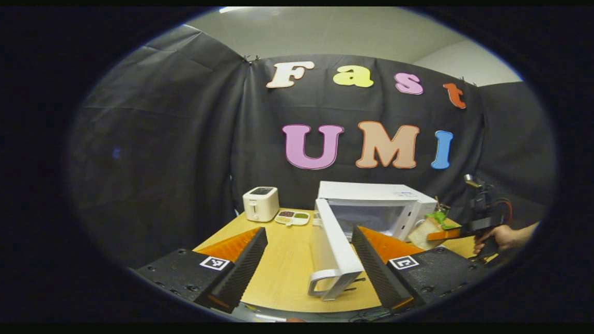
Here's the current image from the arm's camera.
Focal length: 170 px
estimated depth of the spot at (310,42):
795 mm
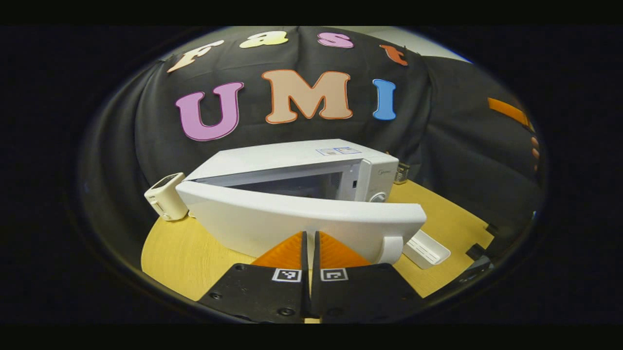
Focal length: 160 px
estimated depth of the spot at (200,106):
428 mm
